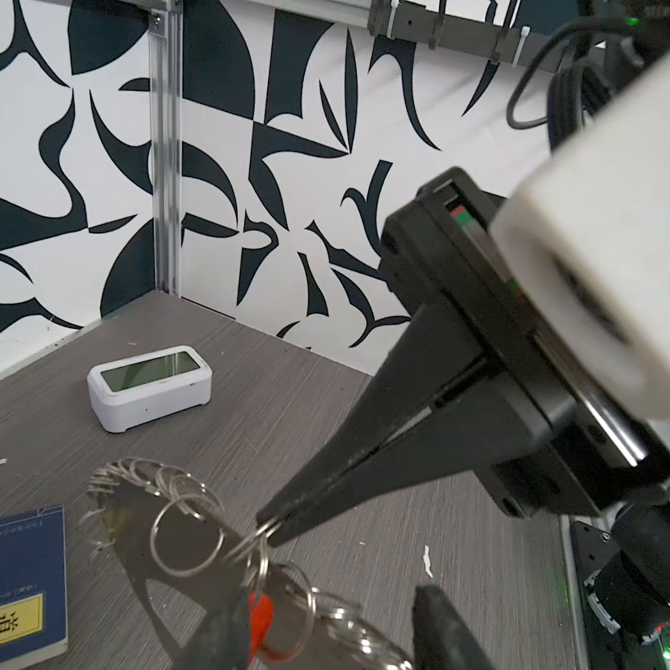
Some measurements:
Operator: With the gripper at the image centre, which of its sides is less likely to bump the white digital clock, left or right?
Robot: right
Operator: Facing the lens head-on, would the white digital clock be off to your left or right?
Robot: right
